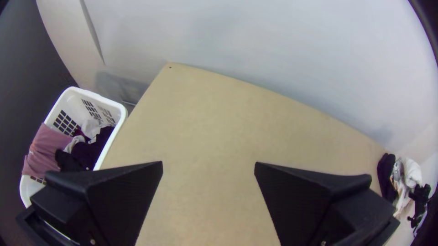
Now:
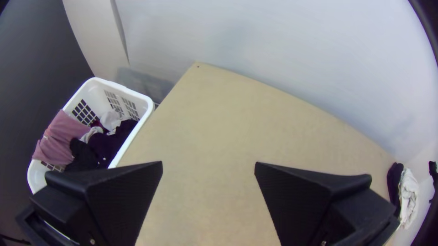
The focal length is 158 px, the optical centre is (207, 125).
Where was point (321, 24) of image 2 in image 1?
[301, 13]
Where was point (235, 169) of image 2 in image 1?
[210, 175]
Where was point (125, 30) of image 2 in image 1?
[98, 35]
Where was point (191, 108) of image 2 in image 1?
[163, 112]
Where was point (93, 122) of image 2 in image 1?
[75, 131]
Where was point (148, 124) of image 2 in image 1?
[121, 133]
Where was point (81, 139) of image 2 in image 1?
[65, 149]
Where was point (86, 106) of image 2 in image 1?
[66, 117]
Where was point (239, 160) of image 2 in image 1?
[214, 165]
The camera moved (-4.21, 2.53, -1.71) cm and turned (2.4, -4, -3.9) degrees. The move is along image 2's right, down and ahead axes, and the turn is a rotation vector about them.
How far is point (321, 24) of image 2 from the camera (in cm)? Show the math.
Same point in image 1: (301, 13)
Lens distortion: too large to triangulate
Depth ≈ 26.8 cm
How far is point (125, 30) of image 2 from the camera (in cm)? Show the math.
Same point in image 1: (98, 35)
Lens distortion: too large to triangulate
Depth ≈ 53.3 cm
